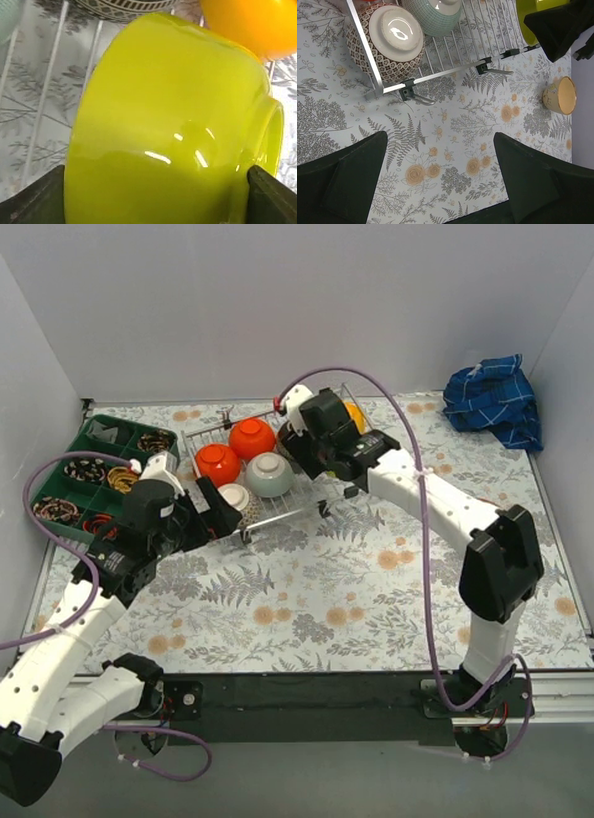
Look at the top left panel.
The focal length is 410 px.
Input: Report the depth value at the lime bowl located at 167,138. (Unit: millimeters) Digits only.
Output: 125
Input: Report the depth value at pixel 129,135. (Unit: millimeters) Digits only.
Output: 126
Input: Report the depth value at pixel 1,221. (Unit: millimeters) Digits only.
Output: 92
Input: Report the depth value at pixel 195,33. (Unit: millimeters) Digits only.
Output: 150
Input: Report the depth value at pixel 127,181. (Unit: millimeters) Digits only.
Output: 126
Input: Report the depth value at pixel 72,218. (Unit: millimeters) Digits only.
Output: 131
